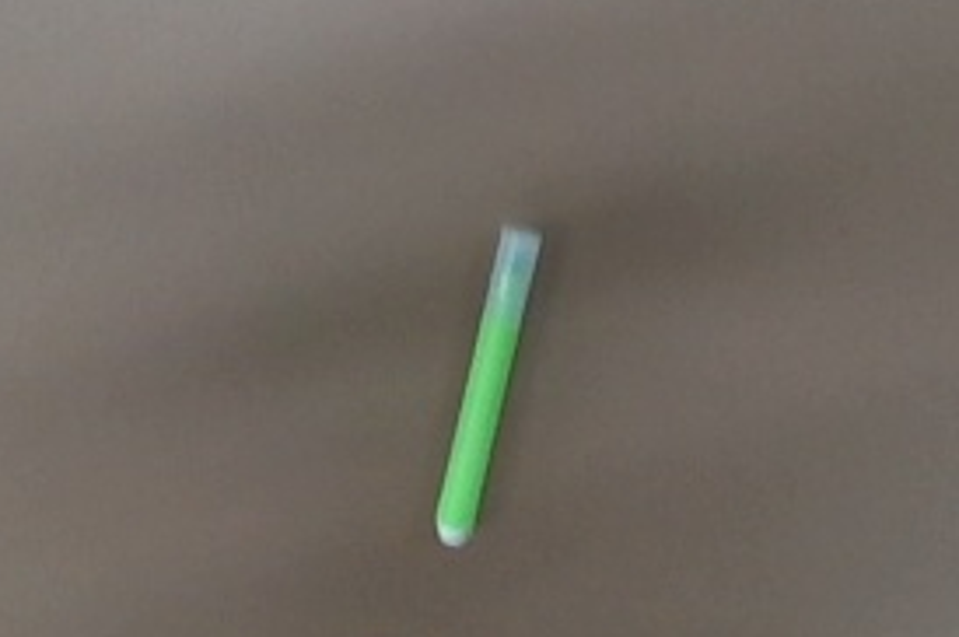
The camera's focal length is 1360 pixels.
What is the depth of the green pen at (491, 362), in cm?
55.9
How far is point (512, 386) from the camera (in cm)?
54.0
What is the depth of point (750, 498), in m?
0.556
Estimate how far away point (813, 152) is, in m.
0.510
